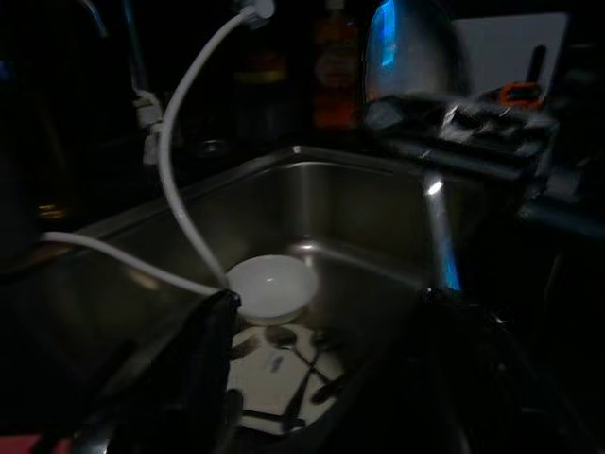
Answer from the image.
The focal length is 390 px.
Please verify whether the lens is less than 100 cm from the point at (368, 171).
Yes.
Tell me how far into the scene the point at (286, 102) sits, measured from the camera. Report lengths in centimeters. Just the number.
69.8
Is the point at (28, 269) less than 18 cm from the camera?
No.
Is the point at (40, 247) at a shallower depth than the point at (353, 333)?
Yes.
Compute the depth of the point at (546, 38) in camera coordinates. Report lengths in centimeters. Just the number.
62.6
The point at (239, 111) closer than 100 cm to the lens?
Yes.
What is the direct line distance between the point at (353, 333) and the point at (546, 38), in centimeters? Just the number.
58.1
